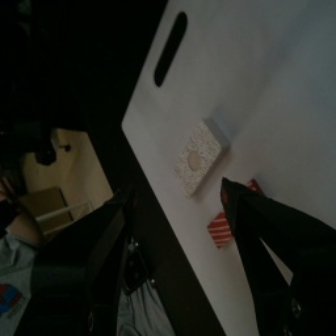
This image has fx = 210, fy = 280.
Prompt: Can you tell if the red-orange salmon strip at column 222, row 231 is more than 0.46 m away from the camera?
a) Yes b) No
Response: b

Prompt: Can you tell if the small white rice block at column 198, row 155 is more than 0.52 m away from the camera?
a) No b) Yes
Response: a

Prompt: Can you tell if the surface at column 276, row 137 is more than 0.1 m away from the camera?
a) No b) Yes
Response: b

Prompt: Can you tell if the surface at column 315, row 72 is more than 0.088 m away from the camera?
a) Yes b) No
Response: a

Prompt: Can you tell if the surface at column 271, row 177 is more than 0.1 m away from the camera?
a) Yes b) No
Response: a

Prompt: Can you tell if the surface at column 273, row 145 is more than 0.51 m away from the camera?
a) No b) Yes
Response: a

